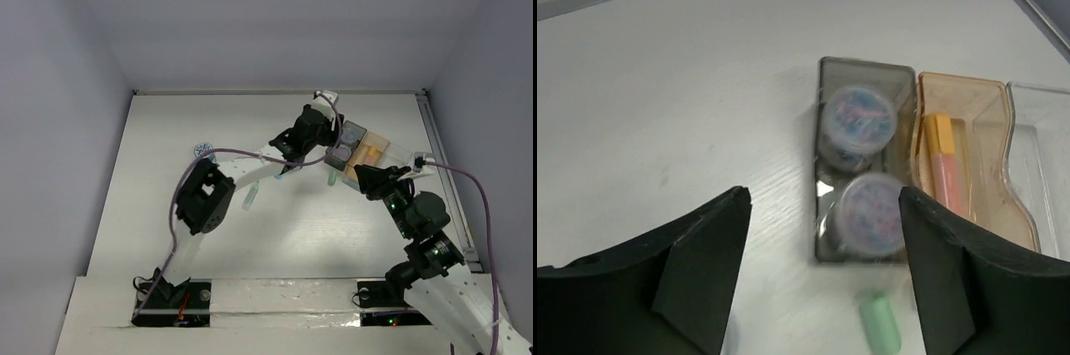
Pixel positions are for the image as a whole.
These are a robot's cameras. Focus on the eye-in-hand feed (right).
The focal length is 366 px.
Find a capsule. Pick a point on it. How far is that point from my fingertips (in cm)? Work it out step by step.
Where the fingertips would meet: pixel (823, 193), depth ~ 14.9 cm
Capsule: pixel (880, 323), depth ~ 26.4 cm
Ahead = object depth - fingertip depth = 26.4 - 14.9 = 11.5 cm
Right of the fingertips ~ 3.7 cm
Down from the fingertips ~ 10.7 cm
Total distance = sqrt(ahead**2 + right**2 + down**2) = sqrt(11.5**2 + 3.7**2 + 10.7**2) = 16.1 cm
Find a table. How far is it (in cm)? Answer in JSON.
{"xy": [677, 111], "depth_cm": 31.7}
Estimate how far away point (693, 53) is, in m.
0.34
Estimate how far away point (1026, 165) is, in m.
0.37
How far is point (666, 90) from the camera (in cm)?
32.2
